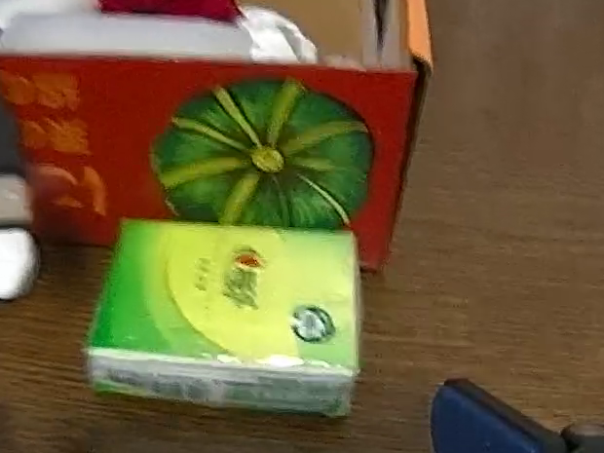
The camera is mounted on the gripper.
Where along the depth axis is the green tissue pack @ (224, 317), counting from the camera?
18.0 cm
For my lab report, what is the width of the green tissue pack @ (224, 317)?
6.6 cm
